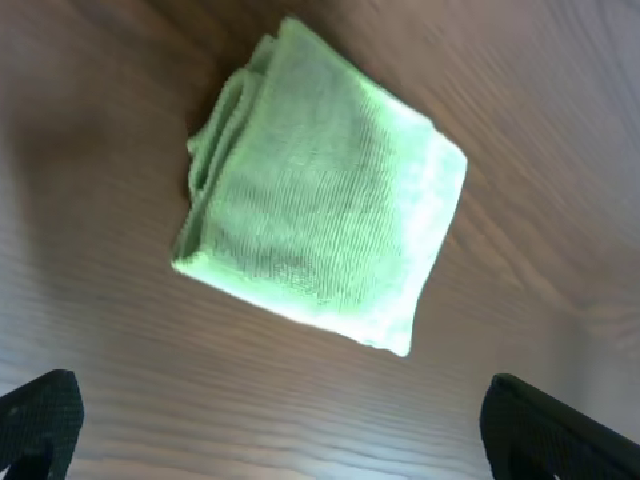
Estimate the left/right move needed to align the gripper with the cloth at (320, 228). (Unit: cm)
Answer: Right 1.8 cm
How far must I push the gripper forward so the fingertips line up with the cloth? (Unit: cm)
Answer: 9.2 cm
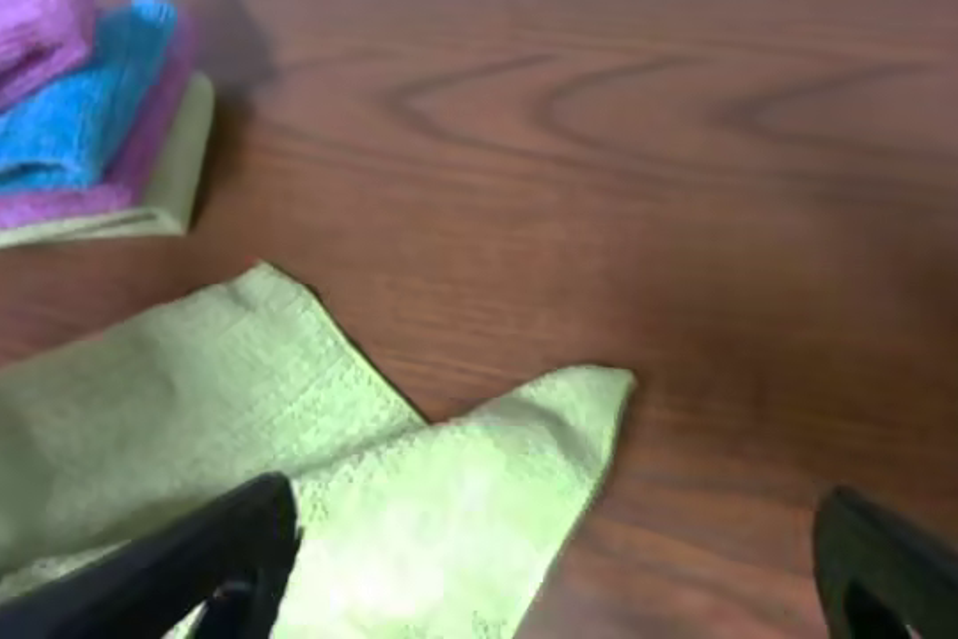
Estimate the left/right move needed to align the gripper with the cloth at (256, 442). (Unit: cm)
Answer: Left 13.8 cm
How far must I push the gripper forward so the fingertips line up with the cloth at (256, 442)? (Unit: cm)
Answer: 14.5 cm
